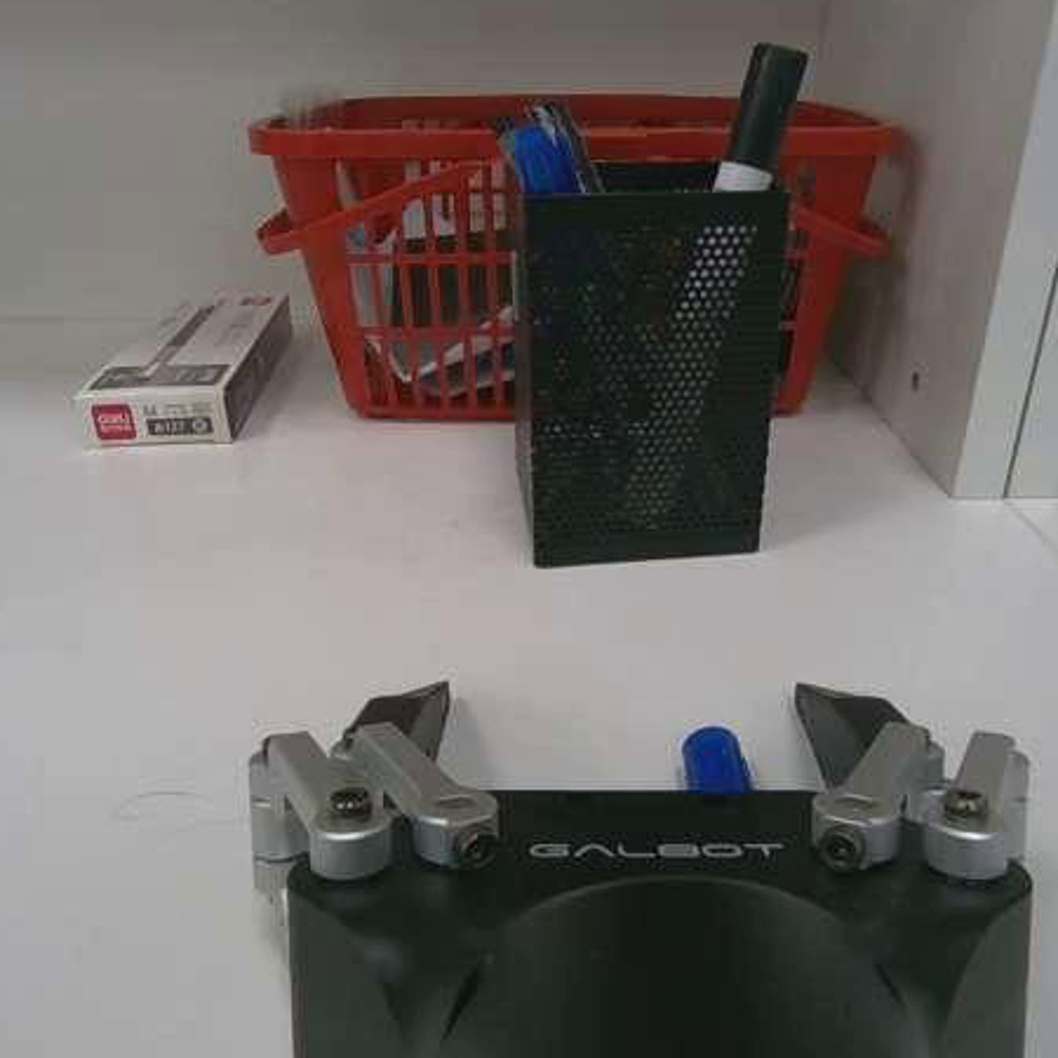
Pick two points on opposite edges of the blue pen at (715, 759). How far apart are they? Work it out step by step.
Physical size ~ 1.4 cm
Edges: (680, 759), (746, 759)
Size in pixels = 746 - 680 = 66 px
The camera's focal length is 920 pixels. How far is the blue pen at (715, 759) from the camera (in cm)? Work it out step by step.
Depth = focal length * physical size / size in pixels = 920 * 1.4 / 66 = 19.5 cm
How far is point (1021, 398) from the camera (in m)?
0.306
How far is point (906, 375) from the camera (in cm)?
36.2
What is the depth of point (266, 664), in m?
0.242
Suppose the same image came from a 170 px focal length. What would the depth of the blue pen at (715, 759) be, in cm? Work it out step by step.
Depth = focal length * physical size / size in pixels = 170 * 1.4 / 66 = 3.6 cm
